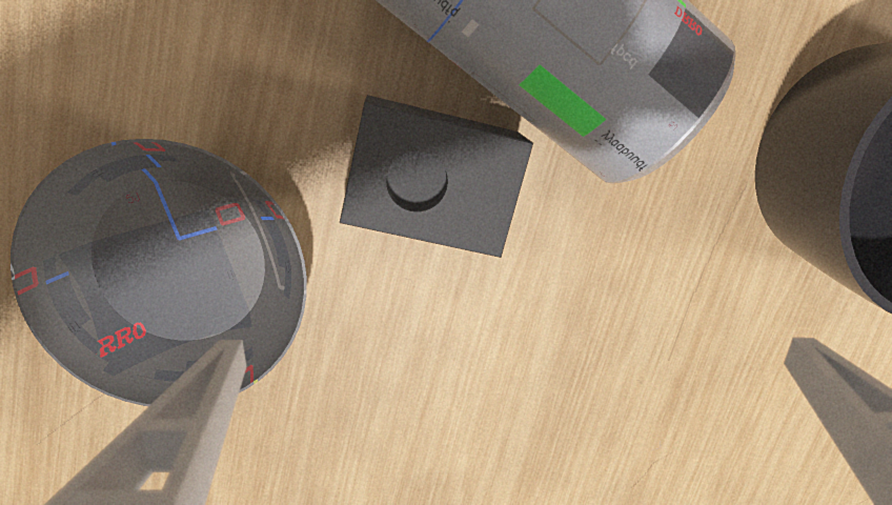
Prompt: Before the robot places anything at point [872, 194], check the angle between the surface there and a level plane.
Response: 0 deg.

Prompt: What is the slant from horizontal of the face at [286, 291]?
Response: 48 deg.

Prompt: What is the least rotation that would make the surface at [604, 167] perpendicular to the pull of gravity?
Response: 66 deg.

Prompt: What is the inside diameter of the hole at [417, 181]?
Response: 2 cm.

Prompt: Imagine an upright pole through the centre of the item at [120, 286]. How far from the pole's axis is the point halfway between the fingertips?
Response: 12 cm.

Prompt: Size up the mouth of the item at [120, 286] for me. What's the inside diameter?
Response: 11 cm.

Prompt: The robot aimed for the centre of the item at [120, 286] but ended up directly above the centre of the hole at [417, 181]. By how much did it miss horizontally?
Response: 11 cm.

